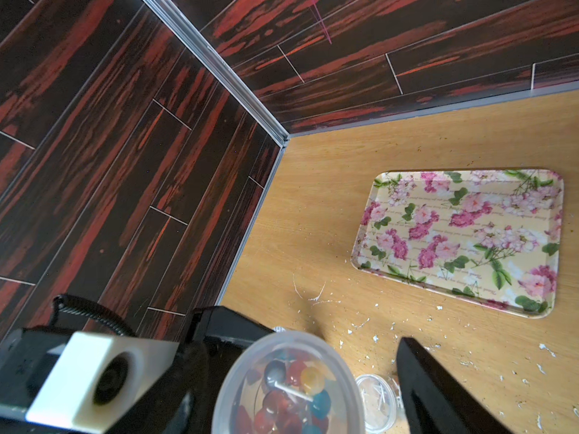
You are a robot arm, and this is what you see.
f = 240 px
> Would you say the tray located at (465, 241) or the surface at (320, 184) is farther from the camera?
the surface at (320, 184)
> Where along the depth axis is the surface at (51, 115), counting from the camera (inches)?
19.7 inches
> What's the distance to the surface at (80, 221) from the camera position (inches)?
21.7 inches
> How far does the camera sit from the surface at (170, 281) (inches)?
27.6 inches
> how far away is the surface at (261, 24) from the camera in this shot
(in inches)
21.4 inches
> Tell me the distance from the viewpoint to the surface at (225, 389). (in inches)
3.6 inches
